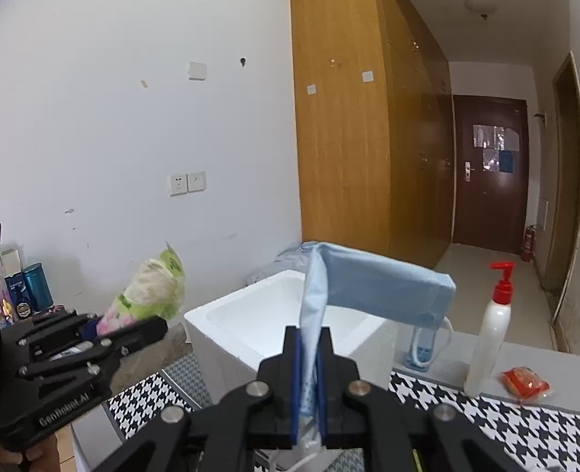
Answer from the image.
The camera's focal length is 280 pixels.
Depth-wise, of the red packet near (524, 380) and the blue mask near (379, 289), the nearer is the blue mask.
The point at (211, 328) has a depth from the camera of 256 millimeters.
The distance from the camera to the pump bottle near (492, 330) comes out to 262 millimeters.
The estimated distance from the blue mask near (379, 289) to the red packet near (524, 380) is 365 millimeters.
The actual distance between the point at (121, 329) and the pump bottle near (492, 330) is close to 382 millimeters.
The depth of the point at (307, 62) is 1443 millimeters.
The 3D distance between the point at (533, 216) and the point at (488, 140) comes to 1125 millimeters.
